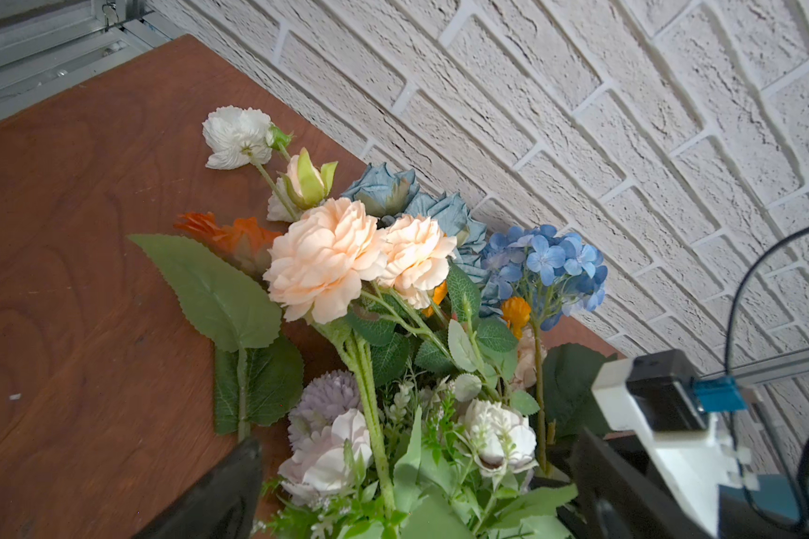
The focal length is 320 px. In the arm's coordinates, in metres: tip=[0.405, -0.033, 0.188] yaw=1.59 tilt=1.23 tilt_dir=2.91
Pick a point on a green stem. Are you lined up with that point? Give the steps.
Green stem: at (241, 353)
Spot straight below the gripper: (287, 495)
Offset right in the image: about -0.043 m
Offset up in the image: about 0.074 m
Image right, in the arm's axes = (cos(yaw), sin(yaw)) = (cos(1.59), sin(1.59)) = (-0.019, 1.000)
Image up, in the arm's axes = (-sin(yaw), cos(yaw)) = (-1.000, -0.019)
Move = offset right * image right + offset up * image up = -0.043 * (-0.019, 1.000) + 0.074 * (-1.000, -0.019) = (-0.073, -0.044) m
Target = tip + move = (0.405, -0.033) + (-0.073, -0.044) = (0.332, -0.077) m
Distance to move = sqrt((-0.073)^2 + (-0.044)^2) = 0.085 m
Lined up (within 0.02 m)? 0.085 >= 0.02, so no
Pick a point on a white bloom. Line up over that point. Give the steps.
White bloom: at (235, 130)
Spot straight below the gripper: (287, 495)
Offset right in the image: about -0.108 m
Offset up in the image: about 0.248 m
Image right, in the arm's axes = (cos(yaw), sin(yaw)) = (cos(1.59), sin(1.59)) = (-0.019, 1.000)
Image up, in the arm's axes = (-sin(yaw), cos(yaw)) = (-1.000, -0.019)
Move = offset right * image right + offset up * image up = -0.108 * (-0.019, 1.000) + 0.248 * (-1.000, -0.019) = (-0.246, -0.113) m
Target = tip + move = (0.405, -0.033) + (-0.246, -0.113) = (0.159, -0.146) m
Distance to move = sqrt((-0.246)^2 + (-0.113)^2) = 0.271 m
Lined up already (within 0.02 m)? 0.271 >= 0.02, so no
